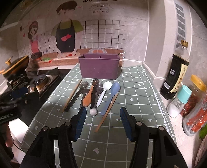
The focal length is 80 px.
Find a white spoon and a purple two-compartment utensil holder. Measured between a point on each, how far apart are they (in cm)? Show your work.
White spoon: pixel (107, 85), depth ~ 32.9 cm
Purple two-compartment utensil holder: pixel (99, 67), depth ~ 35.2 cm
Difference in the image plane ~ 9.1 cm
Depth difference = 35.2 - 32.9 = 2.3 cm
Distance = sqrt(difference in the image plane**2 + depth difference**2) = sqrt(9.1**2 + 2.3**2) = 9.4 cm
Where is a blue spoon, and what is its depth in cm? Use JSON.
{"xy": [111, 96], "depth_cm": 29.2}
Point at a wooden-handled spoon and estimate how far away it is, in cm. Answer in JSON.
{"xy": [88, 99], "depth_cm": 27.6}
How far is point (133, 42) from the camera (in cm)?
40.7
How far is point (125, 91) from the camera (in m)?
0.321
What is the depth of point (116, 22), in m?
0.346
